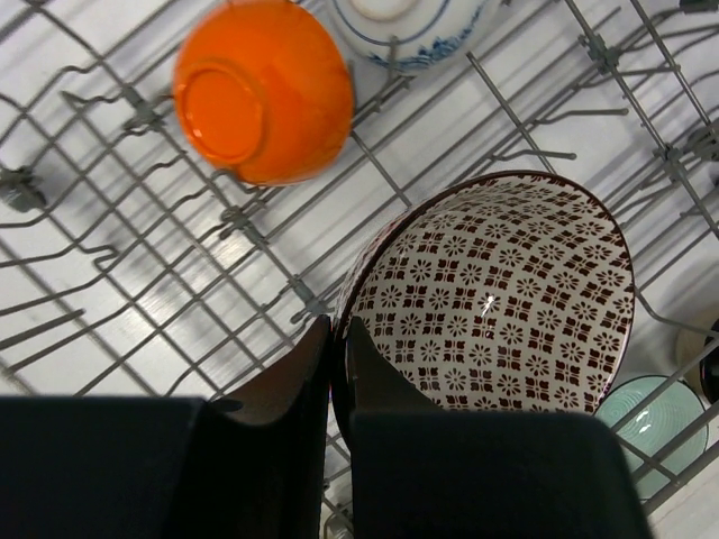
less depth (the orange bowl @ (264, 91) vs the red-and-white patterned bowl @ (506, 292)):
red-and-white patterned bowl
camera-to-spot at (231, 32) distance (cm):
23.1
the spot at (613, 110) depth from viewpoint (cm):
36.5
closest between the spot at (370, 165) and the spot at (531, 346):
spot at (531, 346)
measured distance the spot at (613, 110) to the orange bowl @ (264, 91) (cm):
29.8
the spot at (463, 373) range from camera (cm):
19.5
range to the spot at (413, 267) (cm):
18.2
depth reading for the spot at (538, 174) (cm):
12.8
